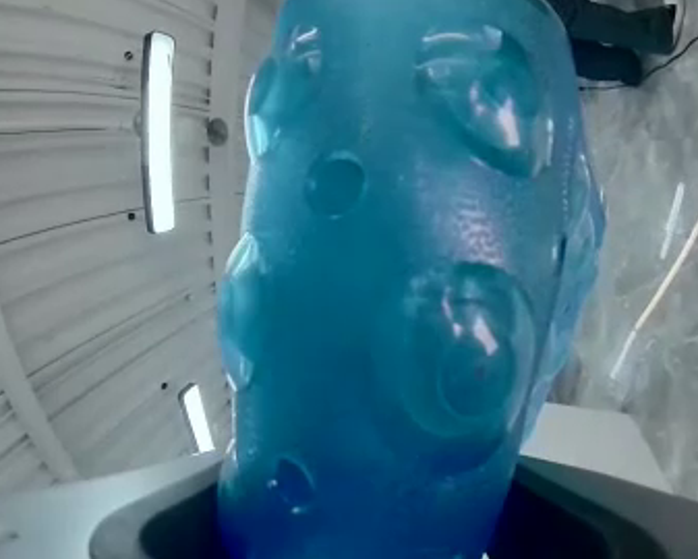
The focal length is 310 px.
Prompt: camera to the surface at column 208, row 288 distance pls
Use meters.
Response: 2.923 m

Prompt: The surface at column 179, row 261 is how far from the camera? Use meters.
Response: 2.531 m

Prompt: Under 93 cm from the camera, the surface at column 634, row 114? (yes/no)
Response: no

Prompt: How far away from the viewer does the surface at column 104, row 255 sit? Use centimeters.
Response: 185.7 cm

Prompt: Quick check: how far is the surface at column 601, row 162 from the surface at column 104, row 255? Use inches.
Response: 128.6 in

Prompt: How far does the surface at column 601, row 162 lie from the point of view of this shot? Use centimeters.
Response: 154.4 cm

